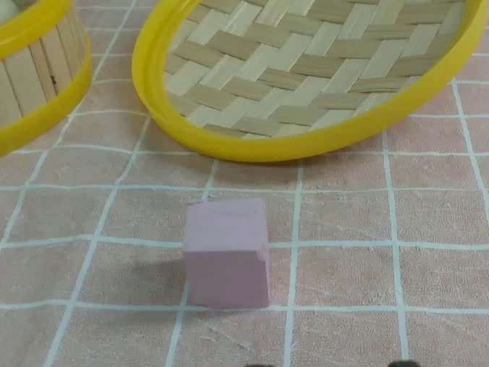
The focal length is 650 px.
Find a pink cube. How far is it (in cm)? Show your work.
Position in the image: (226, 243)
Edges: (226, 200), (226, 308)
Size in the image = 308 − 200 = 108 px
Physical size ≈ 4.7 cm
Distance = focal length × physical size ÷ size in the image = 650 × 4.7 ÷ 108 = 28.3 cm
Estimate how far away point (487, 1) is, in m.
0.357
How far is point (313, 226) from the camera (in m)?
0.321
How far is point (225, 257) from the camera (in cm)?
26.4
